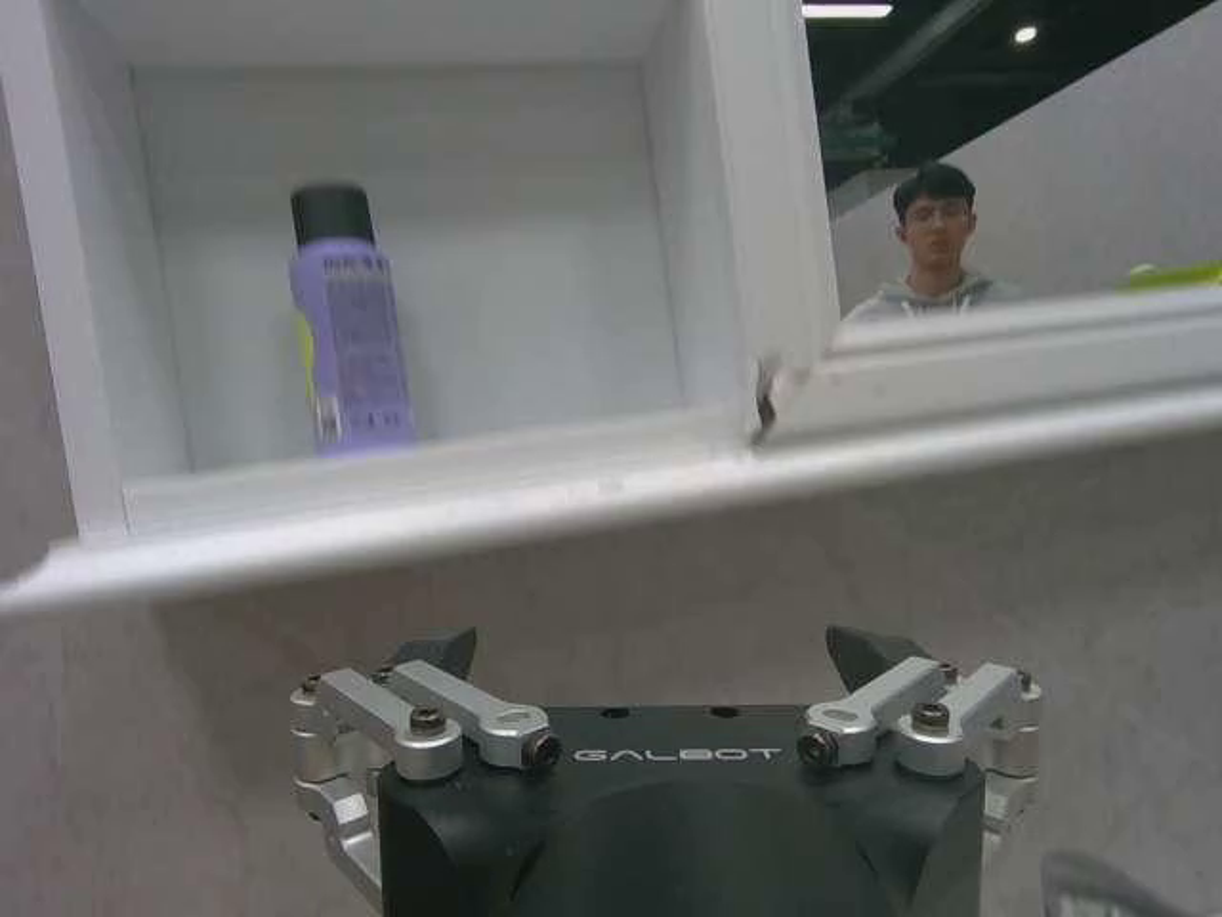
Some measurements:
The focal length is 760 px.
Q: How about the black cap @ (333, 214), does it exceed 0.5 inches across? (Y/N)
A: Y
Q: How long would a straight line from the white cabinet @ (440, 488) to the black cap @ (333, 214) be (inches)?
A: 5.3
